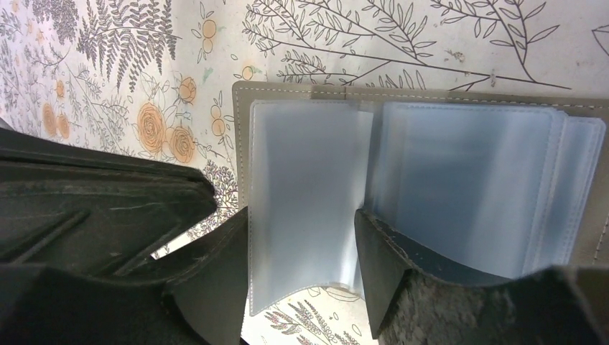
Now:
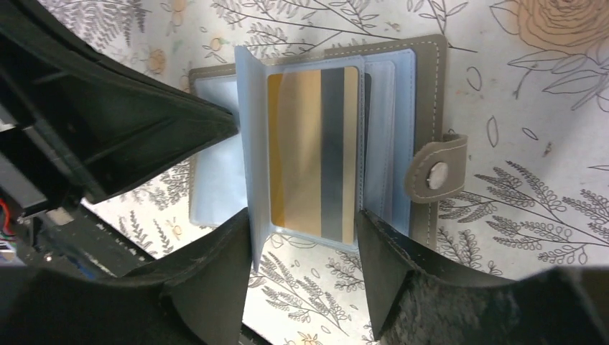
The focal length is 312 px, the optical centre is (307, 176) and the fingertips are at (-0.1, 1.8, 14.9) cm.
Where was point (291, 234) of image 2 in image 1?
[334, 285]
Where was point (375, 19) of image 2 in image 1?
[432, 46]
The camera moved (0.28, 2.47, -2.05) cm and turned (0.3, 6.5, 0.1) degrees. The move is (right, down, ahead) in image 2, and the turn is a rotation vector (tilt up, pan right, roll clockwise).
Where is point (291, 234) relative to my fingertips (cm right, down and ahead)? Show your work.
In image 1: (334, 285)
Lens distortion: small
With the camera's turn undone = (334, 285) rotated by (-0.3, -6.5, -0.1) degrees = (299, 286)
Disparity in y = 286 - 234 = 52 px
Pixels from centre = 286 - 176 = 110 px
Depth = (focal length * move down - pixels from centre * move ahead) / disparity = (312 * 2.47 - 110 * (-2.05)) / 52 = (770.64 - (-225.5)) / 52 = 996.14 / 52 = 19.2 cm
Right of the camera = (x - centre x) * depth / focal length = (291 - 307) * 19.2 / 312 = -1.0 cm
Down from the camera = (y - centre y) * depth / focal length = (234 - 176) * 19.2 / 312 = 3.6 cm
Offset = (right, down, depth) - fingertips = (-1.0, 3.6, 19.2) - (-0.1, 1.8, 14.9) = (-0.9, 1.8, 4.3) cm
Between the fingers? no
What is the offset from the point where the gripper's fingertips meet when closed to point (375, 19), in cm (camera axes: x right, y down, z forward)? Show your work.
In image 1: (432, 46)
Lens distortion: small
With the camera's turn undone = (432, 46) rotated by (-0.3, -6.5, -0.1) degrees = (392, 53)
Disparity in y = 53 - 19 = 34 px
Pixels from centre = 53 - 176 = -123 px
Depth = (focal length * move down - pixels from centre * move ahead) / disparity = (312 * 2.47 - (-123) * (-2.05)) / 34 = (770.64 - 252.15) / 34 = 518.49 / 34 = 15.2 cm
Right of the camera = (x - centre x) * depth / focal length = (375 - 307) * 15.2 / 312 = 3.3 cm
Down from the camera = (y - centre y) * depth / focal length = (19 - 176) * 15.2 / 312 = -7.6 cm
Offset = (right, down, depth) - fingertips = (3.3, -7.6, 15.2) - (-0.1, 1.8, 14.9) = (3.4, -9.4, 0.3) cm
Between the fingers? no
